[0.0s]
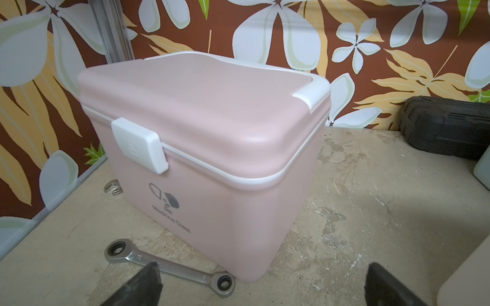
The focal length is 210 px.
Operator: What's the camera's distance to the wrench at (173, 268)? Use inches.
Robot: 8.3 inches.
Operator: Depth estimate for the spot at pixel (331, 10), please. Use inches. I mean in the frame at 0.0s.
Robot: 15.4 inches.
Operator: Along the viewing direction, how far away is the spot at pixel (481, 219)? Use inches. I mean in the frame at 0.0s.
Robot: 9.8 inches.
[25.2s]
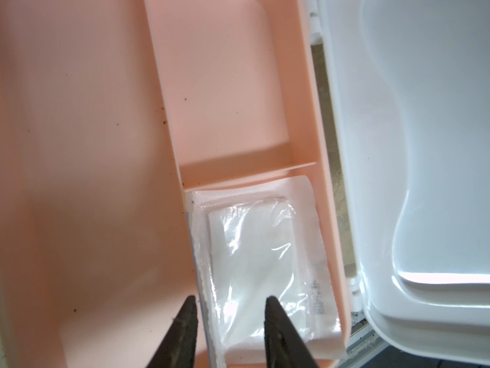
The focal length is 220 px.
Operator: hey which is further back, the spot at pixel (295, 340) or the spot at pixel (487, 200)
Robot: The spot at pixel (487, 200).
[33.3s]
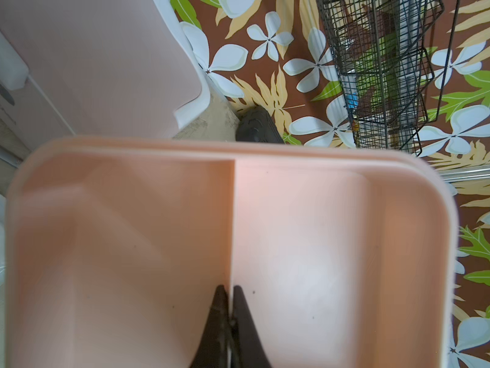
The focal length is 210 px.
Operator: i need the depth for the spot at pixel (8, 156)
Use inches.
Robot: 7.6 inches.
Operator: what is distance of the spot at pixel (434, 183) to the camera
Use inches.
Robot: 3.1 inches.
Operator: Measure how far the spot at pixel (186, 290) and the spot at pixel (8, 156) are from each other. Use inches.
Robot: 9.7 inches.
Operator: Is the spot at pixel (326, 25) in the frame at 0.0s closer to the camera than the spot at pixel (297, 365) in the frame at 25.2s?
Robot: No.
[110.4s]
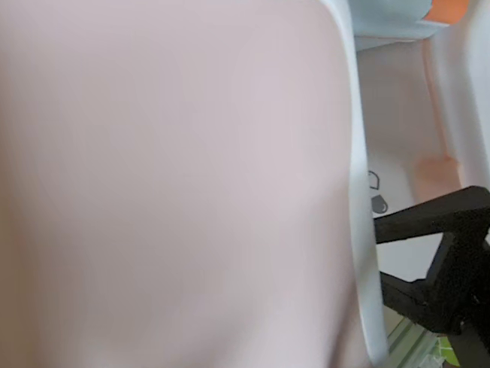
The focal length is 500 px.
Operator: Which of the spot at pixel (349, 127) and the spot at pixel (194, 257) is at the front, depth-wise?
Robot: The spot at pixel (194, 257).
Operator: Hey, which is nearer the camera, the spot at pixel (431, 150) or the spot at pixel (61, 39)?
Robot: The spot at pixel (61, 39).
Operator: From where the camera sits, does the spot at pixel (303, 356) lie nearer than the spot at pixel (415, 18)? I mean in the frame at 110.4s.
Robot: Yes.
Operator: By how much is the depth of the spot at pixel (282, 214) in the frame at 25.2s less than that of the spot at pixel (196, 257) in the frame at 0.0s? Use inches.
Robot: 3.8 inches.
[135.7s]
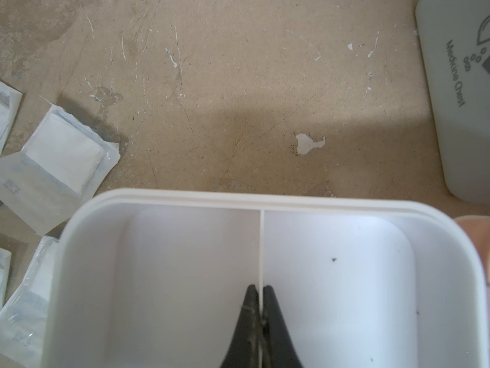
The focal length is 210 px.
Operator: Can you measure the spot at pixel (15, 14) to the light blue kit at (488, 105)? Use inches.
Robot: 19.2 inches.
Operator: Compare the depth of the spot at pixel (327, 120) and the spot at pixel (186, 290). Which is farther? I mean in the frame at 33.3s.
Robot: The spot at pixel (327, 120).
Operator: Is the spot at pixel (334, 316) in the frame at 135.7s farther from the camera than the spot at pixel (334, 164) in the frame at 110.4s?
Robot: No.
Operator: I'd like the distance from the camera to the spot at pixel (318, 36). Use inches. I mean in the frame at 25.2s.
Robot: 4.5 inches.
